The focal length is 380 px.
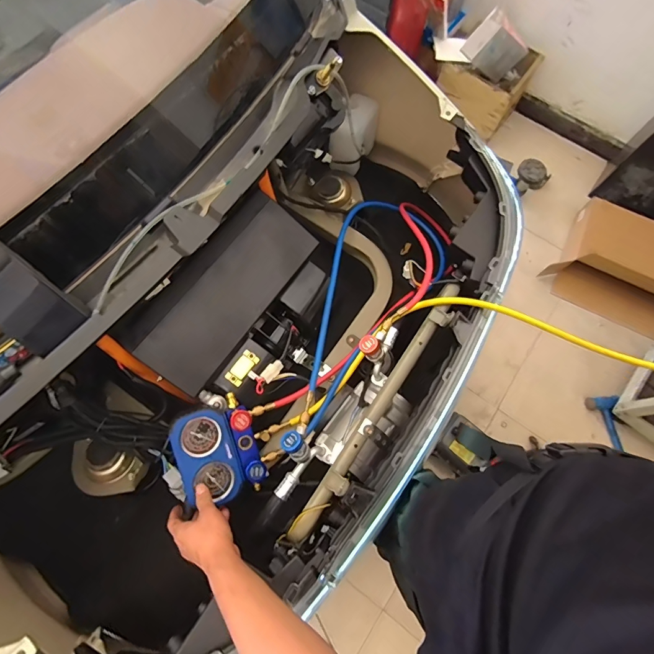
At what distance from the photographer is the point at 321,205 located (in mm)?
856

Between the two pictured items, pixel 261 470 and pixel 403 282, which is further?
pixel 403 282

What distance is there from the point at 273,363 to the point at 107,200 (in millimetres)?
700

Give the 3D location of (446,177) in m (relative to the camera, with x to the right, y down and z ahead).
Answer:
(0.298, -0.374, 0.950)

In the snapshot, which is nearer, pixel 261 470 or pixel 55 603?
pixel 261 470

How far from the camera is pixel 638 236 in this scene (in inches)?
64.85

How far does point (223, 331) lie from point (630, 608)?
59.7 centimetres

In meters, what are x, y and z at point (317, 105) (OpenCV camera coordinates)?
(-0.017, -0.395, 0.678)

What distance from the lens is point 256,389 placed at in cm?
66.3

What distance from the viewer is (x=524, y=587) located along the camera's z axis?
0.899 ft

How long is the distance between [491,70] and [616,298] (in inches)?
45.46

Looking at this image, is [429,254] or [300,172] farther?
[300,172]

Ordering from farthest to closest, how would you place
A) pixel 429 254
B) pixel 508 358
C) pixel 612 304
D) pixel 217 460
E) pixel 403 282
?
pixel 612 304, pixel 508 358, pixel 403 282, pixel 429 254, pixel 217 460

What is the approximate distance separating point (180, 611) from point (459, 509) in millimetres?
657

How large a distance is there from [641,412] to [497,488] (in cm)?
127.5

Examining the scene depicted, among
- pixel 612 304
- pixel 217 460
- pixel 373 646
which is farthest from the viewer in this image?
pixel 612 304

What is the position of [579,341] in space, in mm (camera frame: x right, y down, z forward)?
(428, 25, 645)

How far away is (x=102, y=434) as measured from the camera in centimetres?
62.9

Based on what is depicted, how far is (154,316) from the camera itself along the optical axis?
0.624 metres

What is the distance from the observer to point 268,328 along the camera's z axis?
0.734m

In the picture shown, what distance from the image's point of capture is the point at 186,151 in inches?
47.43

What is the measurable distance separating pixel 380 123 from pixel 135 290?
2.443ft

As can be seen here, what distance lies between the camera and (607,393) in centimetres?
147.3
